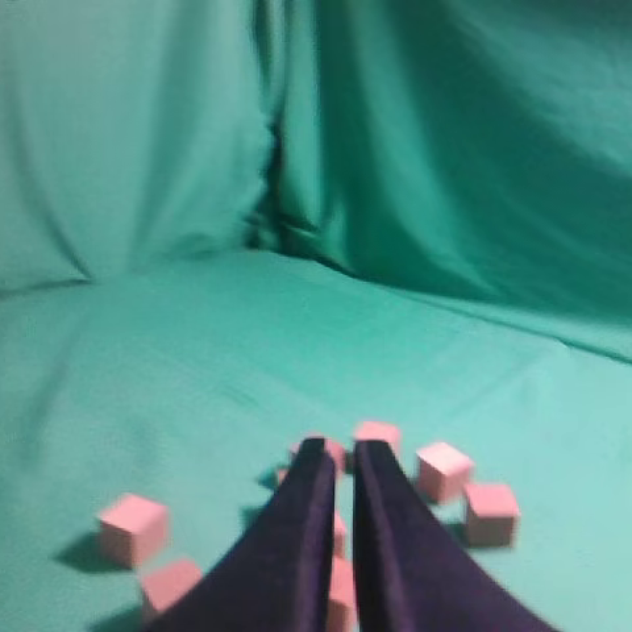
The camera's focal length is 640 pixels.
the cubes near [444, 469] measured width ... 1.5 inches
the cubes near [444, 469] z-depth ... 18.7 inches
